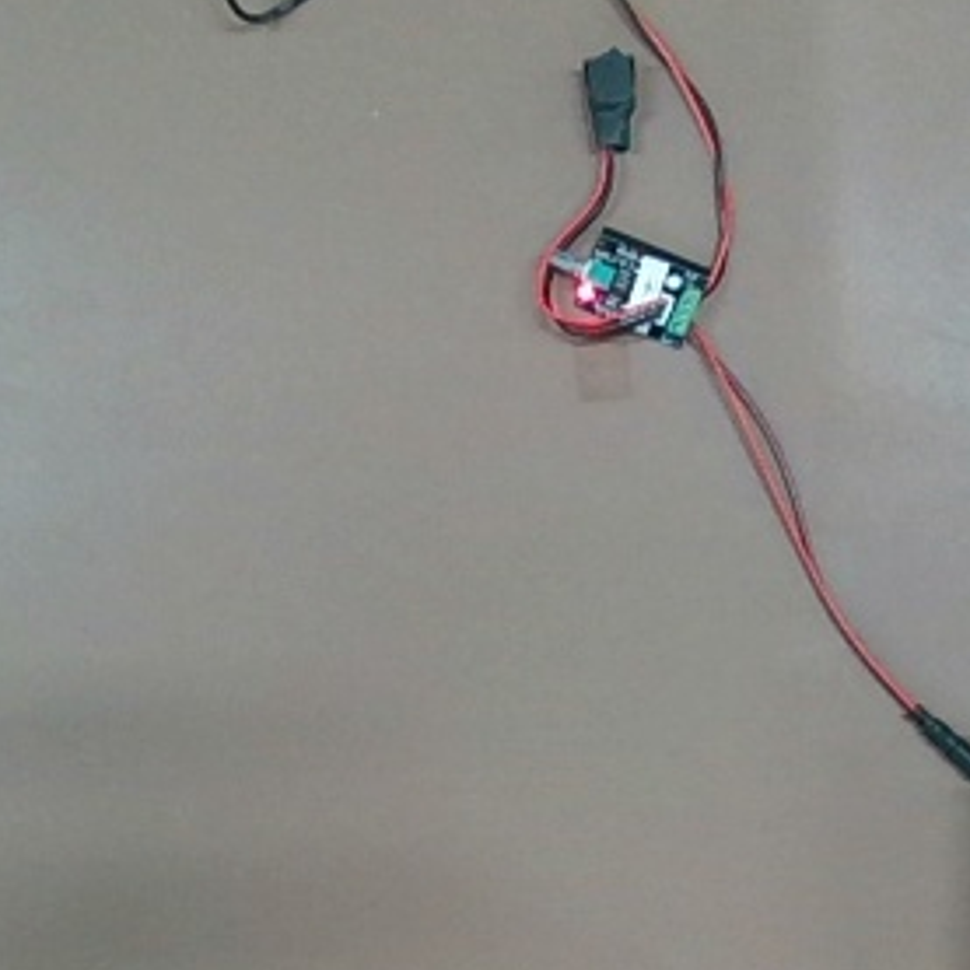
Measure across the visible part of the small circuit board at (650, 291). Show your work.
True size ≈ 5.0 cm
Edges: (587, 263), (695, 311)
Size in pixels = √((695 − 587)² + (311 − 263)²) = 118 px
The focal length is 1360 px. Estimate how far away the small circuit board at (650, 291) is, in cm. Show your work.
Distance = focal length × true size / size in pixels = 1360 × 5.0 / 118 = 57.6 cm
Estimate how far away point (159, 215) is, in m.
0.57
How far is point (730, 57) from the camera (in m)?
0.56
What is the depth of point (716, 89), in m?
0.56
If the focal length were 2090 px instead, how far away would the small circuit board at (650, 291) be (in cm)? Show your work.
Distance = focal length × true size / size in pixels = 2090 × 5.0 / 118 = 88.6 cm
